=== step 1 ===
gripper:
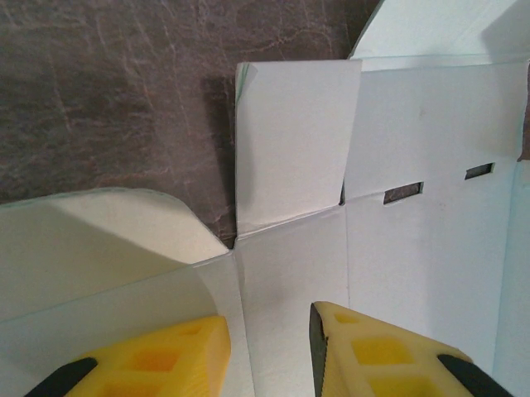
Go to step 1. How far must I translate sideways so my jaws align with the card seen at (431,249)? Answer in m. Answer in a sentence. Relative to the jaws, the side-to-side position of the card seen at (431,249) is 0.066 meters right.
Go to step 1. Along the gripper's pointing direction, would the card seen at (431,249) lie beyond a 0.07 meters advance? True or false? False.
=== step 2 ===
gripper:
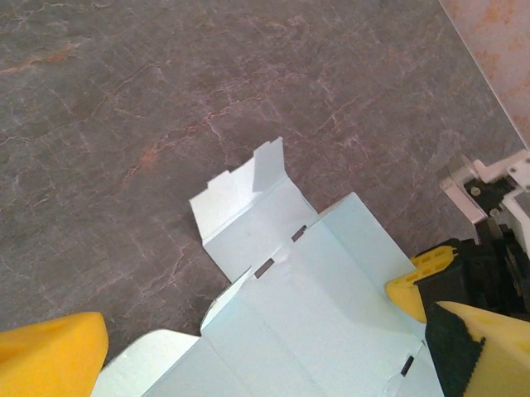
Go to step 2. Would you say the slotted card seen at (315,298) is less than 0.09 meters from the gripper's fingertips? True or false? False.
